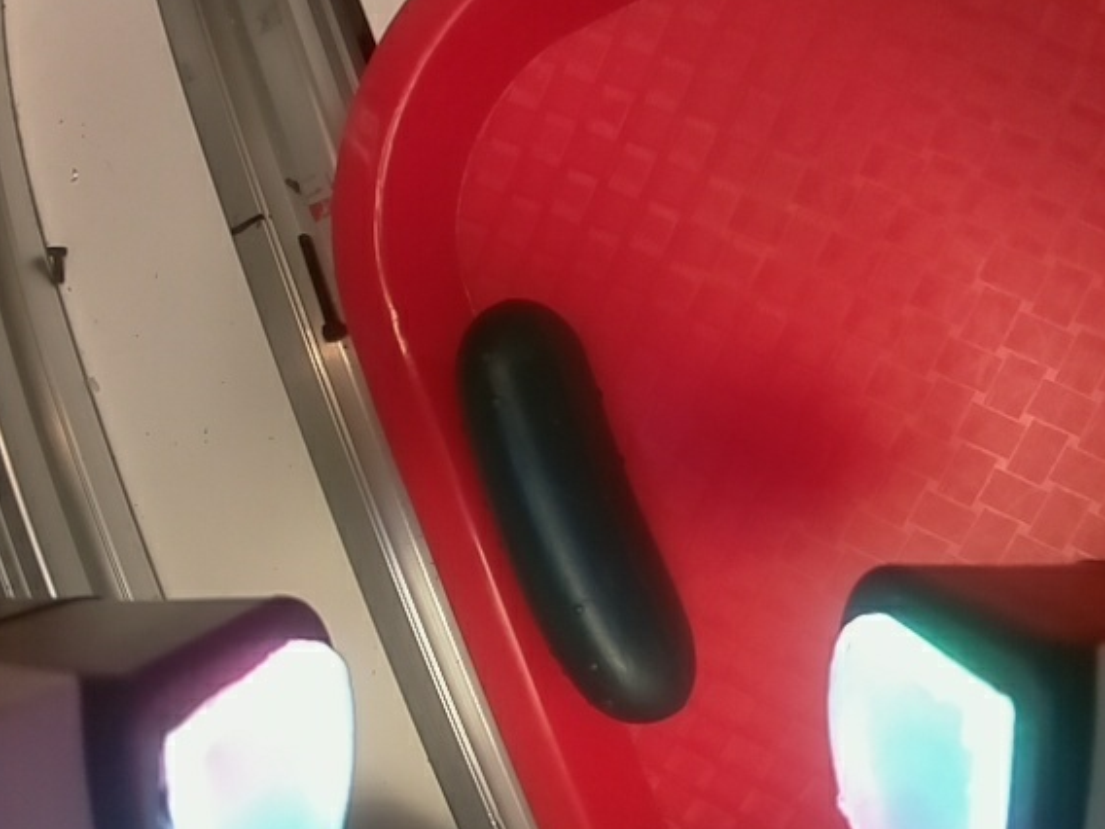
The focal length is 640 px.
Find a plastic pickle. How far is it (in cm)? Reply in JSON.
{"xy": [570, 504], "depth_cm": 10.0}
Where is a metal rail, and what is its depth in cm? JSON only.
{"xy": [341, 485], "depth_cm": 13.7}
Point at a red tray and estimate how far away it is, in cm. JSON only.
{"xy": [905, 211], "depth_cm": 10.5}
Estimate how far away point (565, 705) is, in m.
0.114
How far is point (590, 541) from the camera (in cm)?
10.0
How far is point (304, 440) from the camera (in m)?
0.139
